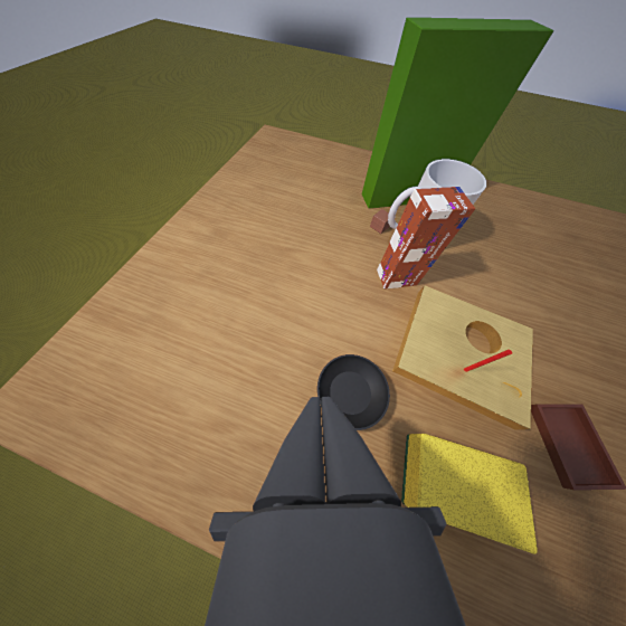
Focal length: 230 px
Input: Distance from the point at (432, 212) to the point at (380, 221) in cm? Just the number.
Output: 16.8
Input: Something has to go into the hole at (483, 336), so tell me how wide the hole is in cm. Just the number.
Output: 4.6
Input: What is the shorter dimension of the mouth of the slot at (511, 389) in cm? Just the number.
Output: 1.2
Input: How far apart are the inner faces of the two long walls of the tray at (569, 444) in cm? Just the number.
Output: 4.9
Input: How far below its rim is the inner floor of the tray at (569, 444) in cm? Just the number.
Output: 0.8
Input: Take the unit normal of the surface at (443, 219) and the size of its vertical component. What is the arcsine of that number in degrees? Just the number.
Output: 0
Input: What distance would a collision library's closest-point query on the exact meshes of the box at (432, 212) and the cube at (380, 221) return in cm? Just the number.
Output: 7.7
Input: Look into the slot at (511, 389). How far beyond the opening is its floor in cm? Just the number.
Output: 0.3
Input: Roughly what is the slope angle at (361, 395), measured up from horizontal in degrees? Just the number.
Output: 0
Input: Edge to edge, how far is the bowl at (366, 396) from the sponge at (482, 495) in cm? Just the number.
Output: 3.5
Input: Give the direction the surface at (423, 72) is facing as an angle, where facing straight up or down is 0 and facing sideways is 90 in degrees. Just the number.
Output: 90
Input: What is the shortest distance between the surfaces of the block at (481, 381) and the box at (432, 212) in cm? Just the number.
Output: 1.3
